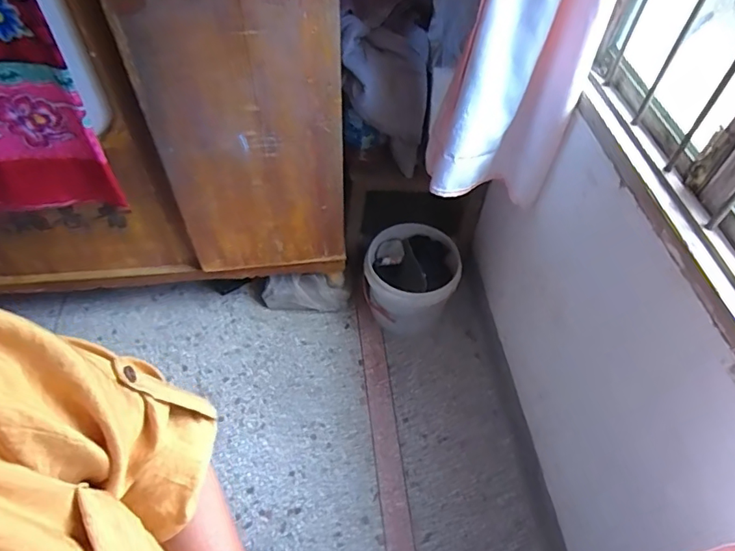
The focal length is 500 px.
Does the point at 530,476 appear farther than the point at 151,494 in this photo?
Yes

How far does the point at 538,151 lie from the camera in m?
1.031

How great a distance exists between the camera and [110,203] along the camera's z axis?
116.3 cm

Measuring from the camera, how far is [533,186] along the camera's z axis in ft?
3.593

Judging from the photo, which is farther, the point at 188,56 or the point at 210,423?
the point at 188,56

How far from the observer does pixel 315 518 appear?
4.000 ft

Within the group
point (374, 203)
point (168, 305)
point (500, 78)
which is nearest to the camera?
point (500, 78)

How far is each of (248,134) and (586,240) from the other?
2.398ft

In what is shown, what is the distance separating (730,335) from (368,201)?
98.2 centimetres

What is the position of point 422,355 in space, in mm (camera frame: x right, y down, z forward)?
(167, 239, 1485)

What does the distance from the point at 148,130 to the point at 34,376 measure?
0.903 metres

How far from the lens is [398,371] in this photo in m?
1.456

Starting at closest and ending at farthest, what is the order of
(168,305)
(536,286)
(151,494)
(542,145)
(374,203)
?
(151,494), (542,145), (536,286), (374,203), (168,305)

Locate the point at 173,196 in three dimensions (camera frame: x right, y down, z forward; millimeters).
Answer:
(-431, -178, 1161)

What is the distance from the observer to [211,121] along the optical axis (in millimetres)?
1026

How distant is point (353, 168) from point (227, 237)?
38.2 cm

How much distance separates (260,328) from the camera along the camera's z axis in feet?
5.028

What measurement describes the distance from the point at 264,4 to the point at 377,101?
358 mm

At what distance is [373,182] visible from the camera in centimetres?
137.4

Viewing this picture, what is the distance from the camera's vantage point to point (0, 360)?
235mm

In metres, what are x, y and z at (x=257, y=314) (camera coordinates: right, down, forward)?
(-0.333, 0.120, 1.558)

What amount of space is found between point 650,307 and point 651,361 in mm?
107

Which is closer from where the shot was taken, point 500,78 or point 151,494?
point 151,494
